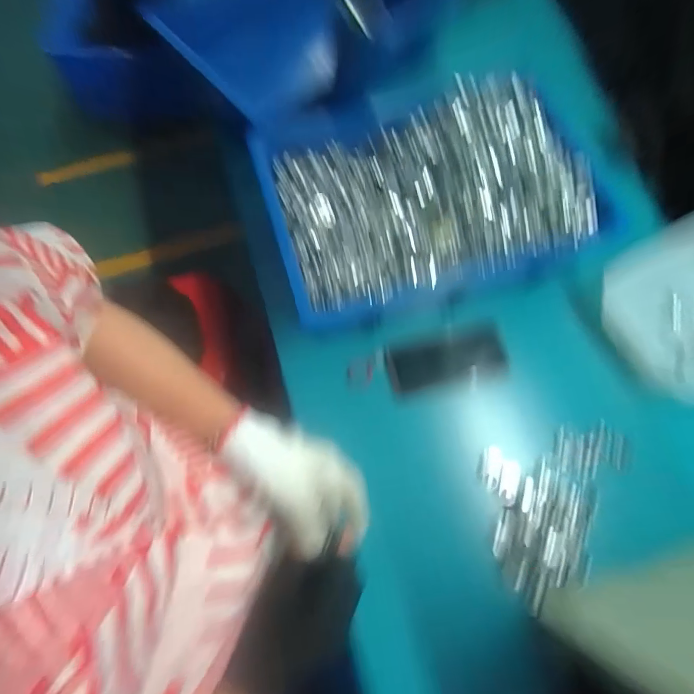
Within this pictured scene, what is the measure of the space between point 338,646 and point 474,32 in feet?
3.195

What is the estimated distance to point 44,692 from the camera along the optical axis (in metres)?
0.168

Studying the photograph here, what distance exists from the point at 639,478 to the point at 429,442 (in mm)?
373

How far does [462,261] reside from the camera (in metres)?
0.557

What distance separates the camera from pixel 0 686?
15.3cm

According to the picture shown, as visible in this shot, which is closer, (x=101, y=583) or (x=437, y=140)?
(x=101, y=583)

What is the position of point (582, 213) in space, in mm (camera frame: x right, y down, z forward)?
(334, -189, 543)

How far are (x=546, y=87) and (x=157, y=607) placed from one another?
3.182 feet

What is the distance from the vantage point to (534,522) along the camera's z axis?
48.4 centimetres

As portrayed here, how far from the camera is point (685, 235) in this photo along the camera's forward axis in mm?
579

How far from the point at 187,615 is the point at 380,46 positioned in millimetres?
875

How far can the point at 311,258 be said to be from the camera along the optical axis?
1.741 ft

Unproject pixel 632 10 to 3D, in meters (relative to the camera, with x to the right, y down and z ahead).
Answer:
(0.520, -0.613, 0.697)

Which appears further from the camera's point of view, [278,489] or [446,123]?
[446,123]

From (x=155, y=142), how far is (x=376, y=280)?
5.821ft

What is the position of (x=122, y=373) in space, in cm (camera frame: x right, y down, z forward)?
(-19.5, 2.3, 33.3)

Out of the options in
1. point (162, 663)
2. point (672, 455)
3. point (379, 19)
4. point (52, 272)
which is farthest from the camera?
point (379, 19)

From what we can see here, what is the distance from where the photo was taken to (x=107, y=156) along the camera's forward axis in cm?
180.6

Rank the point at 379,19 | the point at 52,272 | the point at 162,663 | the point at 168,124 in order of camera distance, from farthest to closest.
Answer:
1. the point at 168,124
2. the point at 379,19
3. the point at 52,272
4. the point at 162,663

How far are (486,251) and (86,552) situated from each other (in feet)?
1.811

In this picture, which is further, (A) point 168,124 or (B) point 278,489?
(A) point 168,124

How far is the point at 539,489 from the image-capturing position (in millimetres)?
498

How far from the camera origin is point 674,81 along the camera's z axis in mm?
728
